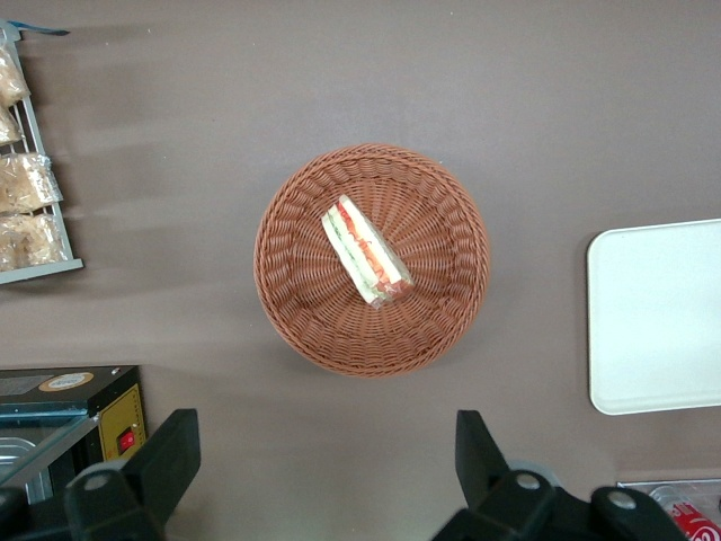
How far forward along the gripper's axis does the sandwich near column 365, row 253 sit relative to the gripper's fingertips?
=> Approximately 339 mm.
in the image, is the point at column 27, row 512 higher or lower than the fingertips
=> Lower.
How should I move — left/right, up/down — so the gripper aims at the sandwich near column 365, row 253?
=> 16 mm to the right, then 23 mm up.
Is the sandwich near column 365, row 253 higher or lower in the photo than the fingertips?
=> Higher.
